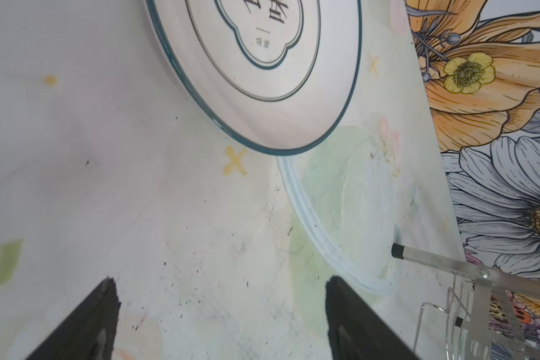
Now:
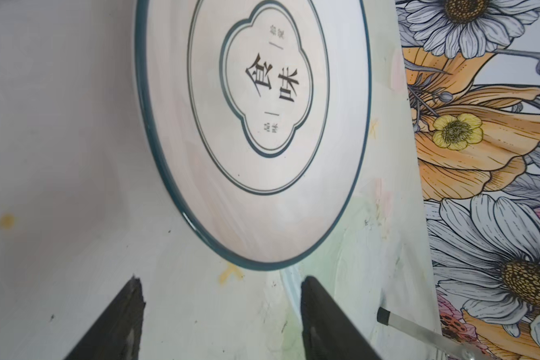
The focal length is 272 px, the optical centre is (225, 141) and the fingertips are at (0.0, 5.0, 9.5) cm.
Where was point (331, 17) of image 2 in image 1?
out of view
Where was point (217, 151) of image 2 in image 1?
[213, 54]
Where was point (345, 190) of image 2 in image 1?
[341, 103]
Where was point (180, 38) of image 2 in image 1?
out of view
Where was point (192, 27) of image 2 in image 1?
out of view
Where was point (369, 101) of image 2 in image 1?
[360, 28]
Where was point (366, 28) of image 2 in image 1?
out of view
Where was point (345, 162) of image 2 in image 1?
[339, 80]
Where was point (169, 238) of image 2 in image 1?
[176, 123]
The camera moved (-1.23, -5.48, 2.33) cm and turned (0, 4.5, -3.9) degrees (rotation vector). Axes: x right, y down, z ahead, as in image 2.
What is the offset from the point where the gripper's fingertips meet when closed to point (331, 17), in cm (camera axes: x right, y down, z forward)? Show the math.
In image 1: out of view, so can't triangulate
Depth ≈ 19.7 cm
Right of the camera ≈ 7.7 cm
Down from the camera ≈ -8.5 cm
From the fingertips = (right, down, depth) − fingertips = (7.7, -8.5, 19.7) − (0.0, 5.0, 9.5) = (7.7, -13.5, 10.2) cm
If I closed now, would that point be between the fingertips? no
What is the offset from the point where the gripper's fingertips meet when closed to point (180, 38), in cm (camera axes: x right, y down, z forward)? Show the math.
In image 1: out of view, so can't triangulate
Depth ≈ 12.1 cm
Right of the camera ≈ -2.0 cm
Down from the camera ≈ -4.3 cm
From the fingertips = (right, down, depth) − fingertips = (-2.0, -4.3, 12.1) − (0.0, 5.0, 9.5) = (-2.0, -9.3, 2.6) cm
If I closed now, would that point be between the fingertips? no
